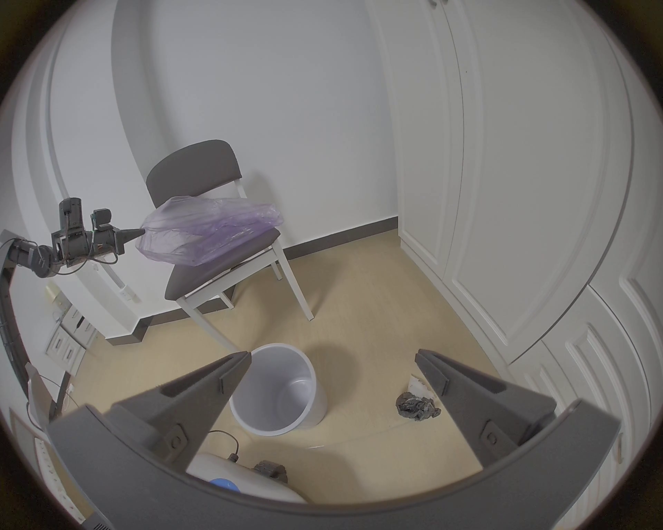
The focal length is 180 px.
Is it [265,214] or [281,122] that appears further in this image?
[281,122]

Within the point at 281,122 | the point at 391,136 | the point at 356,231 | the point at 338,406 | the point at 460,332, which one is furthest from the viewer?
the point at 356,231

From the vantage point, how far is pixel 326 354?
2.071 ft

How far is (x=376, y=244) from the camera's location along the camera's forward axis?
1098 millimetres

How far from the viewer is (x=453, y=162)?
41.1cm

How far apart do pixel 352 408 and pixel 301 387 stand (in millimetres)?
188

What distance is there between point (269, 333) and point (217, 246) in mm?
477

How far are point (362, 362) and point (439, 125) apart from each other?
810mm

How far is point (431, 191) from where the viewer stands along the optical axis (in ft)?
1.853

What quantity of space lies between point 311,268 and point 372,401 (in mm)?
746

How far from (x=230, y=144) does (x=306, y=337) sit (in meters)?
0.975

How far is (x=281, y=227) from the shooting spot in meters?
1.027

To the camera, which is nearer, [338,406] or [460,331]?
[338,406]

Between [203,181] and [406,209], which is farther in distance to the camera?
[406,209]

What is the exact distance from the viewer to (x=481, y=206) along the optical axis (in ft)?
1.218

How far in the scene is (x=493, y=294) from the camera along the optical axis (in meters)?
0.403

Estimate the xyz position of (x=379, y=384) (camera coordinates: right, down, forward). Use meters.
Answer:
(0.157, 0.391, 0.507)

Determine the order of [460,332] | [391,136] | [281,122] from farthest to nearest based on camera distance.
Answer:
[391,136] > [281,122] > [460,332]

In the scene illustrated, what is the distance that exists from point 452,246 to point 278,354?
2.149 ft

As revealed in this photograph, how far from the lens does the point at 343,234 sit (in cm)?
113.8

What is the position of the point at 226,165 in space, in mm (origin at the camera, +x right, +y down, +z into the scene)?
(-433, -413, 611)

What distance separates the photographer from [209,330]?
1.663ft

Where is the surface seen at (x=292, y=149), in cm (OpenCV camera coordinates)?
(-19.7, -57.9, 79.1)
